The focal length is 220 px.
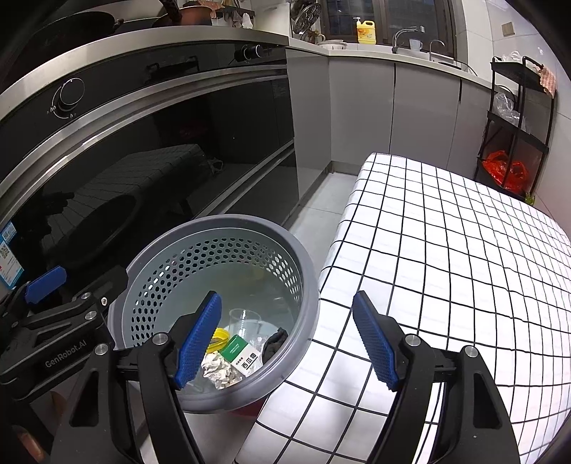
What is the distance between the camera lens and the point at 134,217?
31.7cm

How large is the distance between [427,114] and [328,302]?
116.1cm

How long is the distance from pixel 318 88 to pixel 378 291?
99.3 centimetres

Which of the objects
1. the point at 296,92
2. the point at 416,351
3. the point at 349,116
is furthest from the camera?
the point at 349,116

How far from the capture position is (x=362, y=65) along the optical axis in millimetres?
801

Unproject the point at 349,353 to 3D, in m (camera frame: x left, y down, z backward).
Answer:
(-0.059, 0.103, -0.182)

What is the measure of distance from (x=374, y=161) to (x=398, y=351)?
0.493 m

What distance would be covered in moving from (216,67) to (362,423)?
0.626 m

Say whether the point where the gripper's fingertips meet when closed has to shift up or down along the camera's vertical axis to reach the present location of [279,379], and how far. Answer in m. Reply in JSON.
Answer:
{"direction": "down", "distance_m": 0.079}

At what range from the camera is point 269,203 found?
0.744 metres

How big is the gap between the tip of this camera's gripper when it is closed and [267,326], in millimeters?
324

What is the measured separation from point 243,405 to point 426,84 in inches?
51.54

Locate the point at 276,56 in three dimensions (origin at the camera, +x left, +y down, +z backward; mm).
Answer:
(33, -588, -505)

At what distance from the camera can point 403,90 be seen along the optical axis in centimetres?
79.5

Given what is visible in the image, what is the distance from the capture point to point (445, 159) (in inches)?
35.94

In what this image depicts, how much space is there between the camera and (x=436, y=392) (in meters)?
0.134

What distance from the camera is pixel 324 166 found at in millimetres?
1193

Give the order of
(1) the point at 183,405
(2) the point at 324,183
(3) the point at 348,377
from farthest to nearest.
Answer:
(2) the point at 324,183
(3) the point at 348,377
(1) the point at 183,405

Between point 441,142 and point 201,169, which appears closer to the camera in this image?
point 201,169

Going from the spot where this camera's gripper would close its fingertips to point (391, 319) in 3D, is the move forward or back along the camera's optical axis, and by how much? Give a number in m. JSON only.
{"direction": "back", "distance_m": 0.043}

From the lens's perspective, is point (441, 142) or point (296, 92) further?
point (441, 142)

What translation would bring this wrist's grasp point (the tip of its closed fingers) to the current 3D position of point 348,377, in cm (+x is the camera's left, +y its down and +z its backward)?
(-5.4, 8.4, -3.6)

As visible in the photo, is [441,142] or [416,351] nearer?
[416,351]

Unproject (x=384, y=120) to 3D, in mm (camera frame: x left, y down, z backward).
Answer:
(-526, -665, -963)

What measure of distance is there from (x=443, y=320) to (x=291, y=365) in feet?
0.565

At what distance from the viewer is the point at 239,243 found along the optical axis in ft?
1.112

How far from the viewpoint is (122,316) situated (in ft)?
0.705
